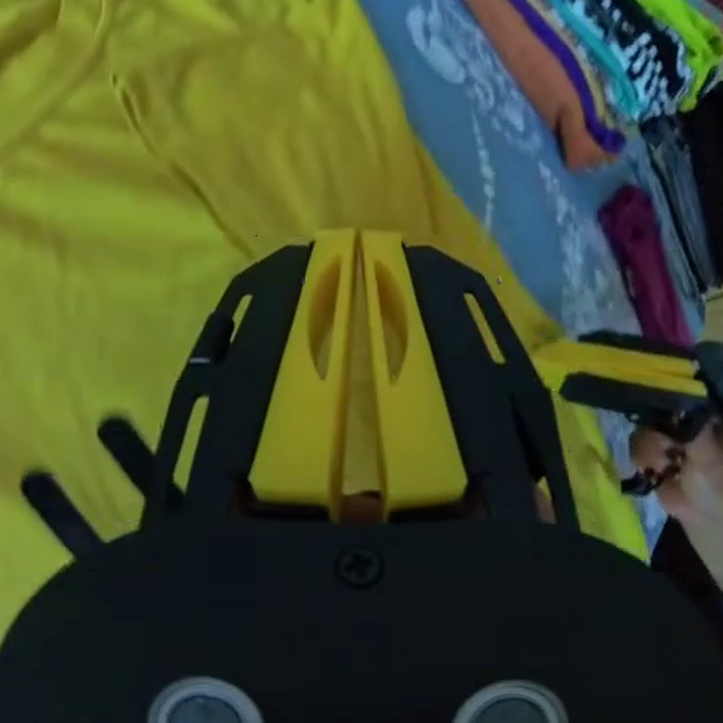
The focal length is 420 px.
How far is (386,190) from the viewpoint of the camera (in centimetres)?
37.0

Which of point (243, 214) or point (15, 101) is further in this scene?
point (243, 214)

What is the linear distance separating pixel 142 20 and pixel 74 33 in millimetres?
60

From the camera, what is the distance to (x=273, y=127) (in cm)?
30.0

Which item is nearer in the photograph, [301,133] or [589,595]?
[589,595]

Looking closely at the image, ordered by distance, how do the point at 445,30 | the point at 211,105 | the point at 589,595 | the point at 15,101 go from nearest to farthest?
1. the point at 589,595
2. the point at 15,101
3. the point at 211,105
4. the point at 445,30

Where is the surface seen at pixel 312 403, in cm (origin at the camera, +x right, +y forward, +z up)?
(-0.9, 8.0, -0.8)

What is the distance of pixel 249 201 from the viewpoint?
28.5 cm

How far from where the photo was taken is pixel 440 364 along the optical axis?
8.6cm

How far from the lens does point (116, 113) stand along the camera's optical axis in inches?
8.53

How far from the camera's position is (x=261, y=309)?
0.307 feet

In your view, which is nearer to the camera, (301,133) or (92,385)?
(92,385)

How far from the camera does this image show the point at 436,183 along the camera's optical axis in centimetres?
41.7

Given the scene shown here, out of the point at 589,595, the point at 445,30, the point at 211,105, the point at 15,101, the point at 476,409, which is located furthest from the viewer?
the point at 445,30

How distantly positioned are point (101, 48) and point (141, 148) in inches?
3.28

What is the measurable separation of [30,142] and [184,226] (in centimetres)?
11.6

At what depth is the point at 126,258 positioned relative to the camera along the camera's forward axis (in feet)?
0.76

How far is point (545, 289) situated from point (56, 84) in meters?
0.56

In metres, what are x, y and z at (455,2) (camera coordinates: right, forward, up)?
(0.182, 0.569, 0.647)

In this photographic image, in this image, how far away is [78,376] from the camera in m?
0.21

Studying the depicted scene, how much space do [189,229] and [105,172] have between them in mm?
68

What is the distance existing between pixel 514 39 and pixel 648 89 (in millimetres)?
262

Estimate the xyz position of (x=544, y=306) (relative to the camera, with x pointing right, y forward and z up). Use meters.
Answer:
(0.233, 0.505, 0.062)
